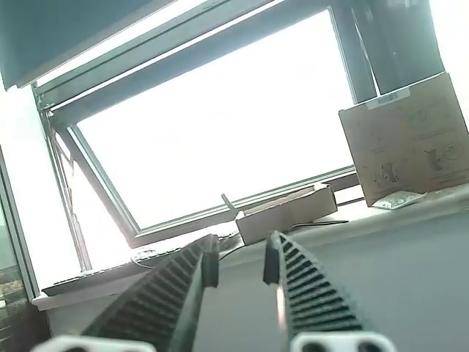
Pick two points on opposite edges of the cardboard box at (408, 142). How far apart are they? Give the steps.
True span: about 18.4 cm
Opposite edges: (392, 91), (425, 192)
Span in pixels = sqrt((425 - 392)^2 + (192 - 91)^2) = 106 px
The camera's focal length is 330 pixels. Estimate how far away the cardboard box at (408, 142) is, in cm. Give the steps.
Distance = focal length * true span / span in pixels = 330 * 18.4 / 106 = 57.3 cm
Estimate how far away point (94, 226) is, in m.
1.045
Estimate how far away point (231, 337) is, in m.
0.666
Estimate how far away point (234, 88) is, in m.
0.864
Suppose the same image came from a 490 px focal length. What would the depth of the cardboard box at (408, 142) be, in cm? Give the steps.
Distance = focal length * true span / span in pixels = 490 * 18.4 / 106 = 85.1 cm
